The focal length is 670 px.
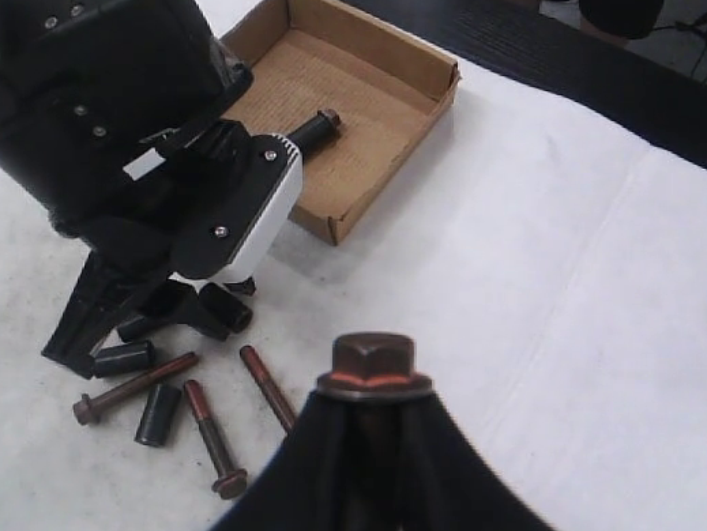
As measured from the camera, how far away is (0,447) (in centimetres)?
41.1

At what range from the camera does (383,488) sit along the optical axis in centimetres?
10.9

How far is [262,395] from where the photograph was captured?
0.415m

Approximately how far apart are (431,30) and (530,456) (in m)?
0.333

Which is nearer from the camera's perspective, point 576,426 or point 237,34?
point 576,426

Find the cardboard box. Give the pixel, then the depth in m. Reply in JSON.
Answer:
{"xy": [361, 70], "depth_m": 0.515}

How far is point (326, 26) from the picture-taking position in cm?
51.4

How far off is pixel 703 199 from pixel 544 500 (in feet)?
0.761

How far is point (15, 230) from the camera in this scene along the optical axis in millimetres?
474

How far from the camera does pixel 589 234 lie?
44.6 cm

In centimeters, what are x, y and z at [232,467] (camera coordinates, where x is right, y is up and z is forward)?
(-6.9, -11.6, 39.0)

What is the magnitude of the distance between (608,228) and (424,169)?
13.2 centimetres

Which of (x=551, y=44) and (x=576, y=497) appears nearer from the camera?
(x=576, y=497)

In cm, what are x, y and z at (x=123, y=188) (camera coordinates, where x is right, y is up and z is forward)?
(-9.6, 3.2, 28.3)

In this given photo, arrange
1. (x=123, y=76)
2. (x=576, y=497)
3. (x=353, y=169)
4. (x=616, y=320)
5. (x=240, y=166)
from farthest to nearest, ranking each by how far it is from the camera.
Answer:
1. (x=353, y=169)
2. (x=616, y=320)
3. (x=576, y=497)
4. (x=240, y=166)
5. (x=123, y=76)

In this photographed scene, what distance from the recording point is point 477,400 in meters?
0.405

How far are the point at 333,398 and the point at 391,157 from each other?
0.385 metres

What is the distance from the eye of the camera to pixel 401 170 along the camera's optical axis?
0.477 metres
